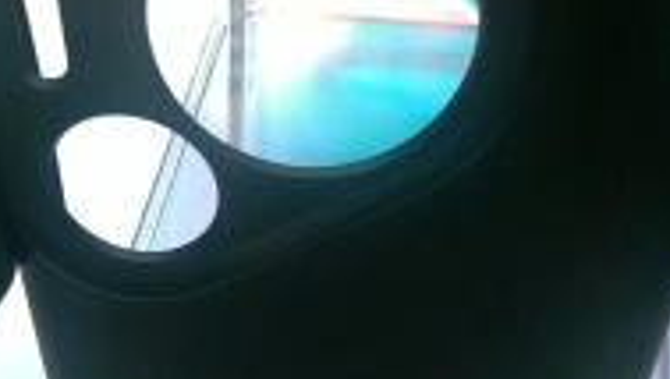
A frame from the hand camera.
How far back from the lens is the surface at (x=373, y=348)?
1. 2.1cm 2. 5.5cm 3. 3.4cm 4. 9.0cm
4
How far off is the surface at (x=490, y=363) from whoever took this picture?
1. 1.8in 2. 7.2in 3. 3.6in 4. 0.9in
3
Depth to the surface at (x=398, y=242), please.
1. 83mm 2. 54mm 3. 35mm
1
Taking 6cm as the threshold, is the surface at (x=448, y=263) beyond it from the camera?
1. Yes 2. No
1
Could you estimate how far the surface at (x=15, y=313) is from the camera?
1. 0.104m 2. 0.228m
2
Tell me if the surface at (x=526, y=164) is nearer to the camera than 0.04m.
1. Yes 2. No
2
